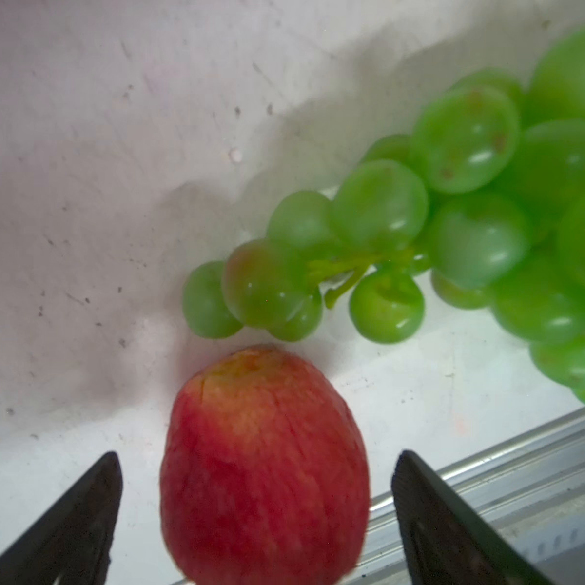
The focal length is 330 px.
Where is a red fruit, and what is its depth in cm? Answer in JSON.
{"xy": [263, 466], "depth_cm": 6.6}
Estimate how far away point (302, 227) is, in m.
0.074
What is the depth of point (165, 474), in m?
0.076
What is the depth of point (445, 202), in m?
0.067
